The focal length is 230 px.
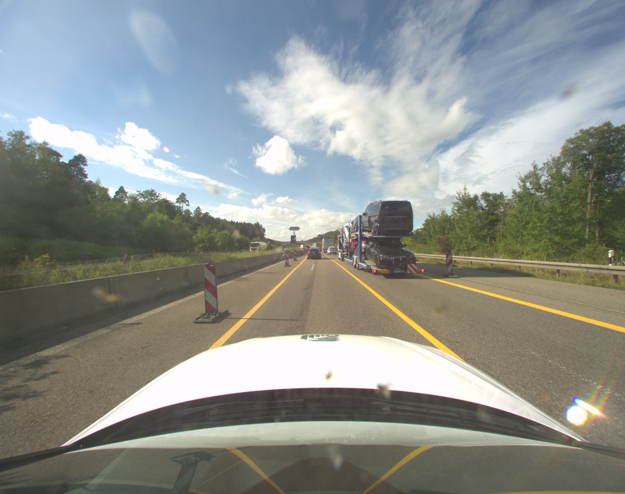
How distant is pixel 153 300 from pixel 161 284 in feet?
3.21

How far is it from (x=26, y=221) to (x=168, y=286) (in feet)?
127

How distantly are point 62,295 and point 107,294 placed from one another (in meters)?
1.03

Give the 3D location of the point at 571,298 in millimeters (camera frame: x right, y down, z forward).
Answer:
(7126, 1453, 6546)

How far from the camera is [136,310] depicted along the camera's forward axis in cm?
588

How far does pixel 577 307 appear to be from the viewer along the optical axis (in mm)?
5631

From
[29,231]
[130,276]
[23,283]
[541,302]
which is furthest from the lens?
[29,231]

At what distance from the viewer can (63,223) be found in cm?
3817

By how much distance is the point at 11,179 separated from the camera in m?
35.7

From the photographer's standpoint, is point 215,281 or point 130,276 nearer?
point 215,281

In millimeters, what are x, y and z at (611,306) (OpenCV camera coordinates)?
(7113, 1448, 5639)

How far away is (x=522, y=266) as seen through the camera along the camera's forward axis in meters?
12.3

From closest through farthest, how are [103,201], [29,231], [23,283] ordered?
1. [23,283]
2. [29,231]
3. [103,201]

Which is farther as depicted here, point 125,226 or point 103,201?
point 125,226

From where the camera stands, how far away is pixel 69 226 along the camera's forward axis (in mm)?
37679

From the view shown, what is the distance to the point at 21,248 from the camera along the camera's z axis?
22.4 metres

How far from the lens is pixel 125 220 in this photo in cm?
5438

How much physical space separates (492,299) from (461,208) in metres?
33.9

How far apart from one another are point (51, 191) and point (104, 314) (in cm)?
5135

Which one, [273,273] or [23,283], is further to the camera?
[273,273]

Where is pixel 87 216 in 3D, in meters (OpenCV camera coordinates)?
(-39.82, -5.07, 40.67)

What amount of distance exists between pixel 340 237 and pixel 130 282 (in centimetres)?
2345

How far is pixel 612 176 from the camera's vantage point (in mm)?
47107
